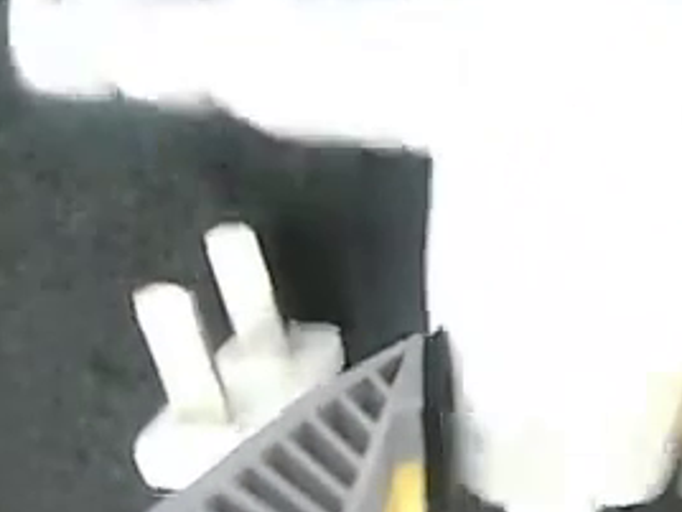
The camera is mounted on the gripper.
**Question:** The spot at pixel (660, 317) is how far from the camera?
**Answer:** Depth: 4.1in.

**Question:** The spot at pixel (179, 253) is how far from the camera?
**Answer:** Depth: 5.3in.

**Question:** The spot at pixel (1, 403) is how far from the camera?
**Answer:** Depth: 5.7in.

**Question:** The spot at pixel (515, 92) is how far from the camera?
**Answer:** Depth: 4.0in.

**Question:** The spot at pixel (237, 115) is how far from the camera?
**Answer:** Depth: 5.0in.

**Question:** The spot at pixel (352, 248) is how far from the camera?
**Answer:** Depth: 5.1in.

